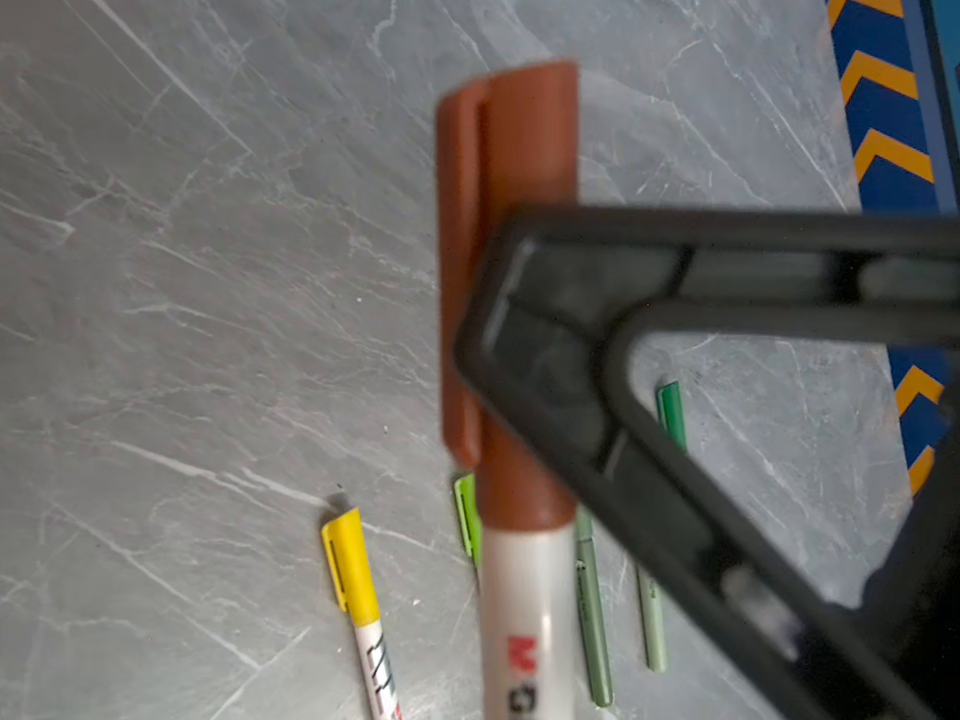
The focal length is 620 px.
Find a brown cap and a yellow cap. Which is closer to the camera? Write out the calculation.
Brown cap: at (507, 122), depth ≈ 5.7 cm
Yellow cap: at (346, 551), depth ≈ 23.8 cm
Comparison: 5.7 < 23.8
Closer: brown cap
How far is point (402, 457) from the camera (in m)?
0.27
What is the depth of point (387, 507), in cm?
26.1
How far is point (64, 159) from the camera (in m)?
0.20
